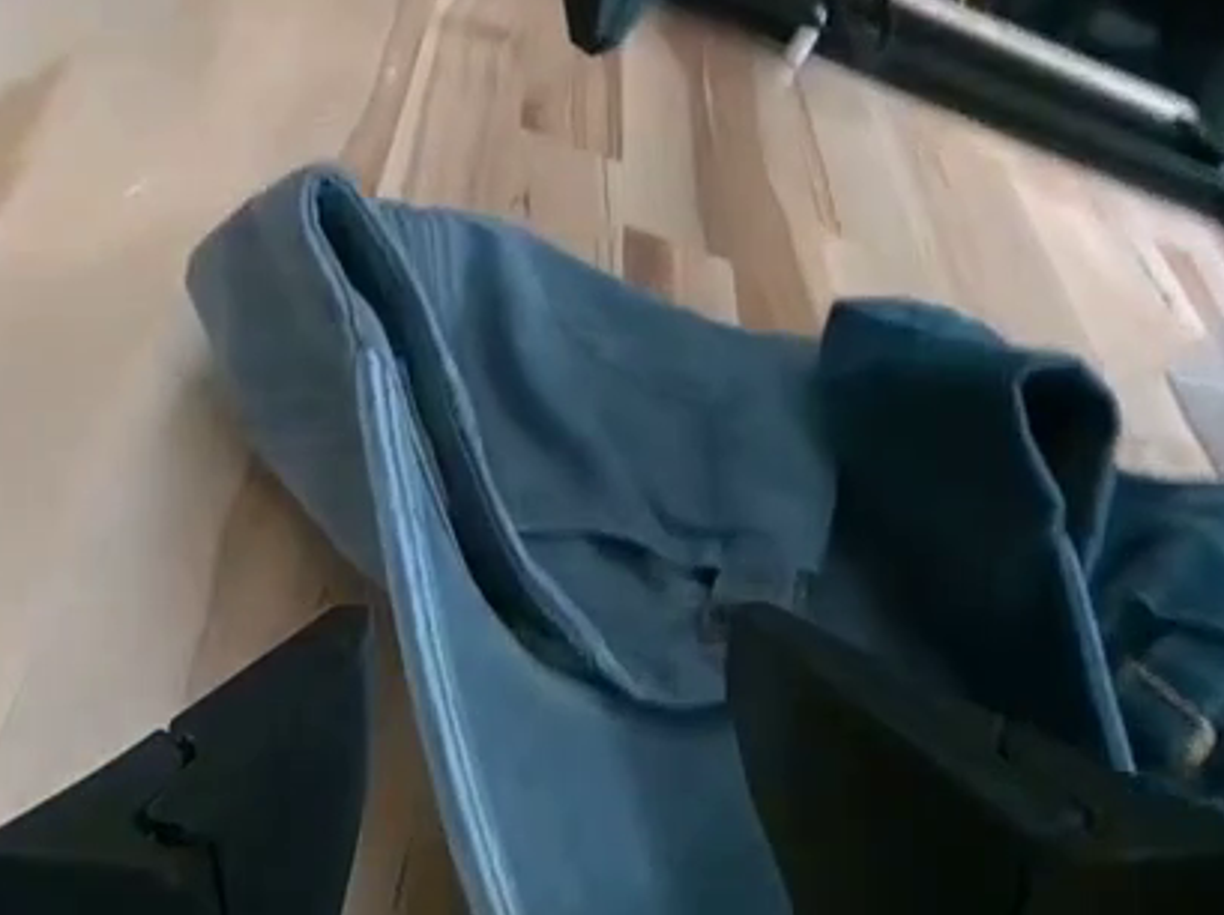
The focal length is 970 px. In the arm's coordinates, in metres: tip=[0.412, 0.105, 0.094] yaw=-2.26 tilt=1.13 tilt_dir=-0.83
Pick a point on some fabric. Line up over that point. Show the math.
Fabric: at (600, 467)
Spot straight below the gripper: (441, 828)
Error right in the picture ≈ 0.048 m
Error up in the picture ≈ 0.113 m
Picture right, in the arm's axes = (cos(yaw), sin(yaw)) = (cos(-2.26), sin(-2.26)) = (-0.636, -0.772)
Picture up, in the arm's axes = (-sin(yaw), cos(yaw)) = (0.772, -0.636)
Move = error right × picture right + error up × picture up = 0.048 × (-0.636, -0.772) + 0.113 × (0.772, -0.636) = (0.057, -0.109) m
New position = tip + move = (0.412, 0.105) + (0.057, -0.109) = (0.469, -0.004) m
Length of the move = √(0.057² + (-0.109)²) = 0.123 m
Lined up already (within 0.02 m)? 0.123 ≥ 0.02, so no
